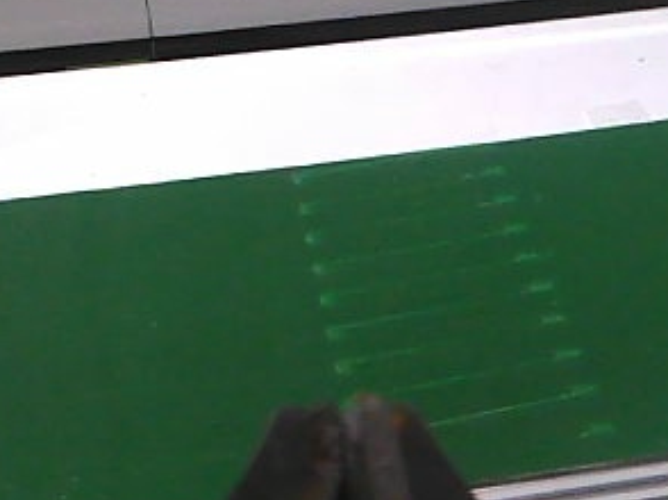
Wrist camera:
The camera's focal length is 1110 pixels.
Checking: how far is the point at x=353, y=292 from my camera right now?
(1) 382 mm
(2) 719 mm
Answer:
1
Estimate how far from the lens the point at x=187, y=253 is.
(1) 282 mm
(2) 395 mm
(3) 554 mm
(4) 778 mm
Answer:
2
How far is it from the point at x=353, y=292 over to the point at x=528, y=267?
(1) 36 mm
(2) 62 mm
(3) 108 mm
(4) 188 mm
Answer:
2
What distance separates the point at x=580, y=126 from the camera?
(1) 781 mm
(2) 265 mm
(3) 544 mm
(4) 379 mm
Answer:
3
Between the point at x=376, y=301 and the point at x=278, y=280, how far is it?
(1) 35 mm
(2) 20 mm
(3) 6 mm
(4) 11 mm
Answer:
1
